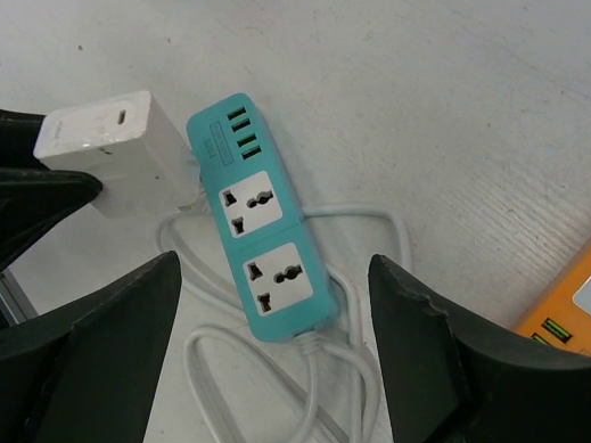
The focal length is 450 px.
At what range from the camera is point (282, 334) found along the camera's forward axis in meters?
0.246

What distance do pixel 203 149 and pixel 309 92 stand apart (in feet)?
0.272

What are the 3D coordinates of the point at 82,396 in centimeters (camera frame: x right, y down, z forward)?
(-4.0, 3.3, 8.3)

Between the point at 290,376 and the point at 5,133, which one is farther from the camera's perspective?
the point at 290,376

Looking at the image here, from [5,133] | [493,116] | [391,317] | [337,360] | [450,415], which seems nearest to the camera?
[450,415]

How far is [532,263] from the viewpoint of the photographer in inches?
9.56

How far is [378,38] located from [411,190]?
104 mm

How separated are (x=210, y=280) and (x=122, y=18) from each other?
250 mm

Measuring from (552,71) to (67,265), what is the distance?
1.291ft

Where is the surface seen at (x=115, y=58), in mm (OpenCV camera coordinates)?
(-159, -144, 390)

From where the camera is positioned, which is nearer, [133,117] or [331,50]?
[133,117]

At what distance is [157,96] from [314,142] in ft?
0.492

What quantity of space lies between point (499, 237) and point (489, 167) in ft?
0.132

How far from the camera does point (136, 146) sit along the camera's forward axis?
0.619 feet

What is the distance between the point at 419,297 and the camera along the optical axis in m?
0.105

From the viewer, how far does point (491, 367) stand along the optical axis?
63mm

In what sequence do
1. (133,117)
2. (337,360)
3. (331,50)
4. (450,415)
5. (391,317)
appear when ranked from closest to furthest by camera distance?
(450,415)
(391,317)
(133,117)
(337,360)
(331,50)

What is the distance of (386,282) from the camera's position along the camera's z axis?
12.5 centimetres

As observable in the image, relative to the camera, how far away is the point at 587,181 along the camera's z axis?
235 millimetres

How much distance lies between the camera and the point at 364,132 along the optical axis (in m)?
0.289

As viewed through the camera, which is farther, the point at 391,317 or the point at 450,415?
the point at 391,317

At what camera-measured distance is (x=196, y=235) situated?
0.336 metres

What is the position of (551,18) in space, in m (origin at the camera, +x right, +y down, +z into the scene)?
(0.145, -0.115, 0.249)
